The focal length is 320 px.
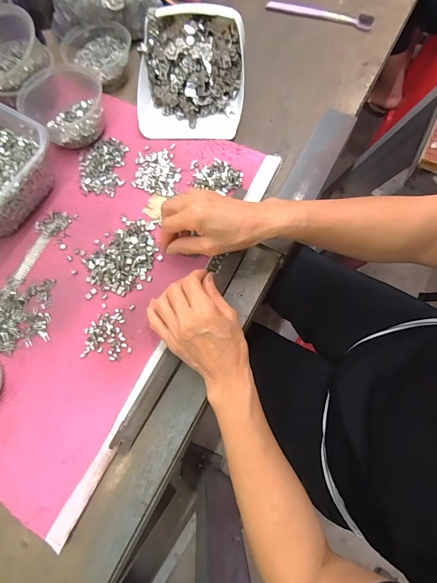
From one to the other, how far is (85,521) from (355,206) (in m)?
0.449

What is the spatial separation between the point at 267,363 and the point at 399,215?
305 mm

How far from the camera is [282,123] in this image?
47.3 centimetres

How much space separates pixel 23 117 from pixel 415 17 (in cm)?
91.0

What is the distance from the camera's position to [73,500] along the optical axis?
0.330 meters

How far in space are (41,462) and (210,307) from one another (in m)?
0.251

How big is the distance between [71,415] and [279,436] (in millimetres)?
318

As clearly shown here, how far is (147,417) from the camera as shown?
35.4 centimetres

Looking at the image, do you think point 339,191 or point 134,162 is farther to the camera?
point 339,191

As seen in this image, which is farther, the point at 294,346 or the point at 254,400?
the point at 294,346

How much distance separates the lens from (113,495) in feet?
1.111

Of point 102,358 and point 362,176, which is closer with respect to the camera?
point 102,358

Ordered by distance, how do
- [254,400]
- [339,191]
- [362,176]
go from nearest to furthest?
[254,400], [362,176], [339,191]

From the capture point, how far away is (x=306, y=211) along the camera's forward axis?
348mm

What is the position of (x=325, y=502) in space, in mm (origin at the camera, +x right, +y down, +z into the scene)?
(158, 310, 463)

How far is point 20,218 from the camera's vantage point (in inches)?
16.53

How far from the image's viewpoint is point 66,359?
0.377m

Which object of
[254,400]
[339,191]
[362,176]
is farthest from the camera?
[339,191]

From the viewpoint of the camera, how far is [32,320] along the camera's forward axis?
15.42 inches

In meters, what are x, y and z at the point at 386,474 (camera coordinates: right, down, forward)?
(0.156, 0.170, 0.293)

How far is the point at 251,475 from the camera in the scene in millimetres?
300

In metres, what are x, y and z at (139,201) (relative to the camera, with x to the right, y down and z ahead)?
(-0.110, -0.124, 0.438)

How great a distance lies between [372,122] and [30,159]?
126.5 cm
